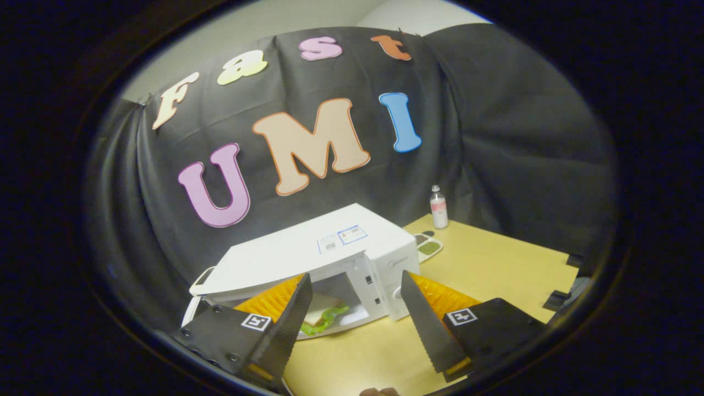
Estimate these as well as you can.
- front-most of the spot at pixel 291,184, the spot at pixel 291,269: the spot at pixel 291,269
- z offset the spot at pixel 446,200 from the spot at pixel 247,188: 30.9 centimeters
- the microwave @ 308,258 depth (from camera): 28.4 centimeters
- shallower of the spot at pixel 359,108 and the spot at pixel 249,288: the spot at pixel 249,288
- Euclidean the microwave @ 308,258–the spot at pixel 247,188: 41.6 centimeters
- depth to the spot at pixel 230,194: 51.9 centimeters
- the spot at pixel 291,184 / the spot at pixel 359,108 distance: 41.8 centimeters
